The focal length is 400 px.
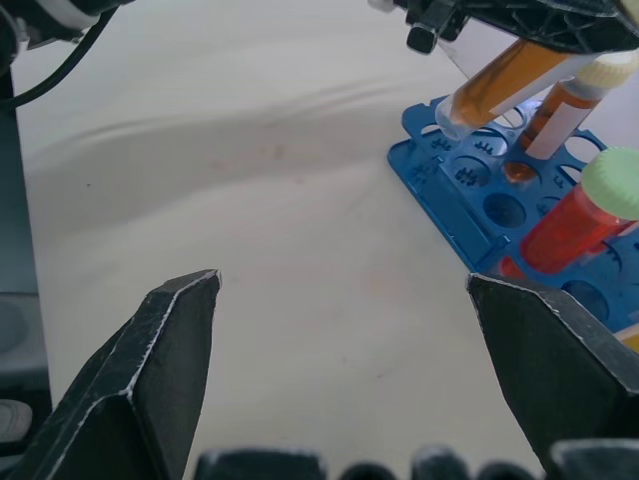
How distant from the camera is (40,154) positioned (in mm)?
285

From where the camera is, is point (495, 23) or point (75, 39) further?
point (75, 39)

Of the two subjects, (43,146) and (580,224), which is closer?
(580,224)

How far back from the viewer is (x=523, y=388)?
0.257ft

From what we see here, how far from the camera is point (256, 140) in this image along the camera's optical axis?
12.44 inches

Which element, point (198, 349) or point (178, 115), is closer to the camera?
point (198, 349)

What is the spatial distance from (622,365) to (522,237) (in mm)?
202

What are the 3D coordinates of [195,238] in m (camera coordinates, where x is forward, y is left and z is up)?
(0.263, 0.080, 0.001)

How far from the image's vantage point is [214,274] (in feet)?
0.317

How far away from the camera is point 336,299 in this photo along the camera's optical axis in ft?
0.827

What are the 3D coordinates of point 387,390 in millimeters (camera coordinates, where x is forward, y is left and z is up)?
(224, -42, -86)

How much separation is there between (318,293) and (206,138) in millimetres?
156

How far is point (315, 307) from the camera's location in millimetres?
247

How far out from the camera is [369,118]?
0.345m

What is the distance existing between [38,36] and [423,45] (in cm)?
20.4

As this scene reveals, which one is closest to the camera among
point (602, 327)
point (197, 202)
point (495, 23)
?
point (602, 327)

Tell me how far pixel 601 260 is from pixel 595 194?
0.082 m

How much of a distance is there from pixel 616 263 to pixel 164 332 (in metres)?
0.272

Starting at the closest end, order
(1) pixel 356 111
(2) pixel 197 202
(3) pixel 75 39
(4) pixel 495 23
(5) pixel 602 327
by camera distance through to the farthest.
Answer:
1. (5) pixel 602 327
2. (4) pixel 495 23
3. (3) pixel 75 39
4. (2) pixel 197 202
5. (1) pixel 356 111

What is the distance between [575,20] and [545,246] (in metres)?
0.119

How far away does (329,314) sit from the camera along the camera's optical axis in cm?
24.6

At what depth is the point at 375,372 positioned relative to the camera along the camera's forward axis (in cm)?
22.9

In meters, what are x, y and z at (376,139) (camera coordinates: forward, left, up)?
(0.333, -0.052, 0.085)
